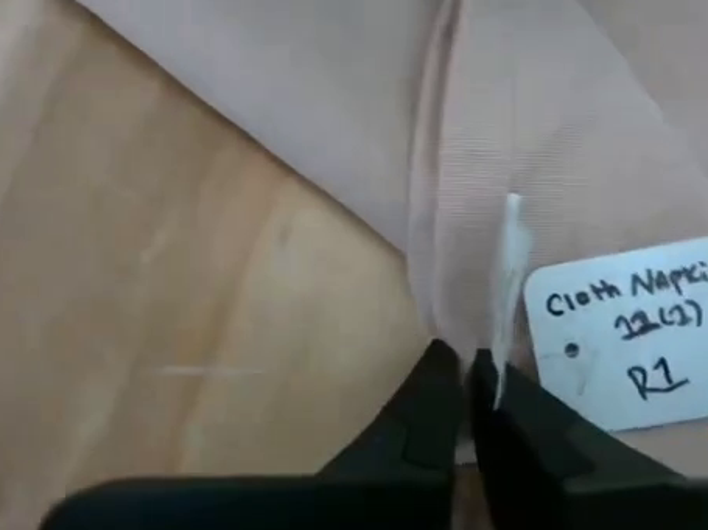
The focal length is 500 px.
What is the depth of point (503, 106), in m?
0.108
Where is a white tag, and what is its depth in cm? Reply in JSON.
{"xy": [660, 324], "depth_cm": 10.0}
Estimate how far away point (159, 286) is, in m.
0.090
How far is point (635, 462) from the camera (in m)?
0.062
